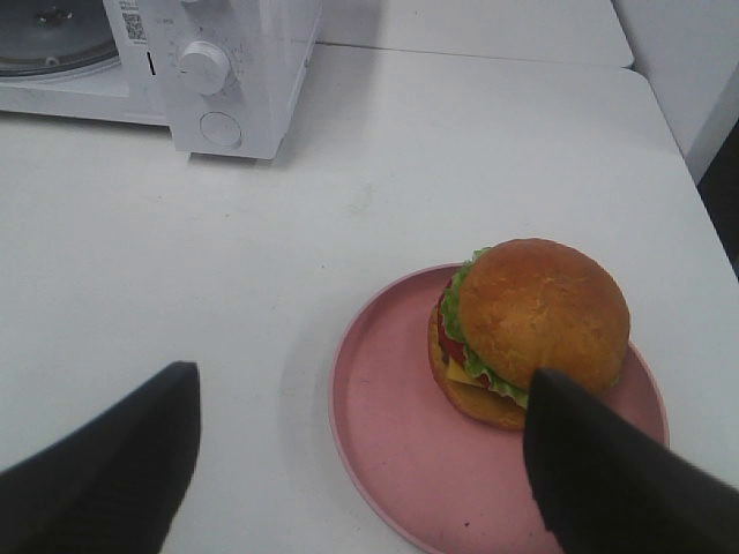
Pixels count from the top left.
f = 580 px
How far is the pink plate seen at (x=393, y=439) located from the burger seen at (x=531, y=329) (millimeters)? They're about 111 millimeters apart.
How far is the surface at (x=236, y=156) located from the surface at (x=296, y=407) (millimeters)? They're about 270 millimeters apart.
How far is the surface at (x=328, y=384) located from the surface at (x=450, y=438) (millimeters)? They're about 80 millimeters apart.
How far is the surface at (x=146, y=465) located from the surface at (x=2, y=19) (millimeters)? They're about 651 millimeters apart.
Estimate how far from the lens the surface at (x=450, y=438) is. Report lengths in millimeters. Depth: 347 millimeters.
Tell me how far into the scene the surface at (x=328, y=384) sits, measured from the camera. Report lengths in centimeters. Looks like 35.0 centimeters.
